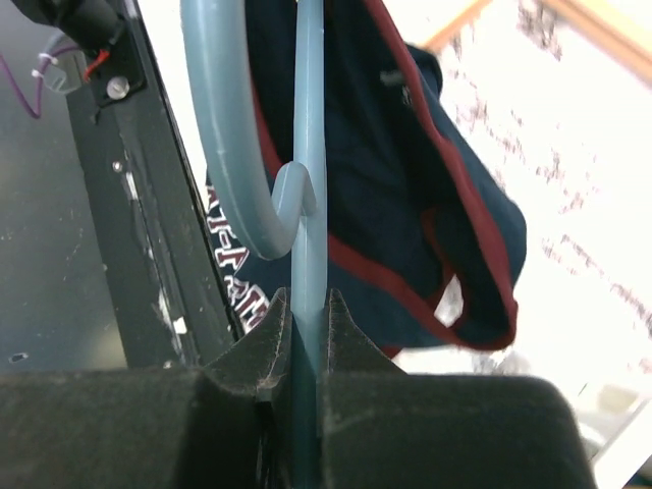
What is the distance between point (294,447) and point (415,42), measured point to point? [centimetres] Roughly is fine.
around 42 cm
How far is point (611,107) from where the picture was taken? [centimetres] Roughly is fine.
around 35 cm
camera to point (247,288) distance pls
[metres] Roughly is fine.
around 0.36 m
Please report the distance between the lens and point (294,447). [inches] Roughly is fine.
around 4 in
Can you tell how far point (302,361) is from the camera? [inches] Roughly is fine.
around 4 in
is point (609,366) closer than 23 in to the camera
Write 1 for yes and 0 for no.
1
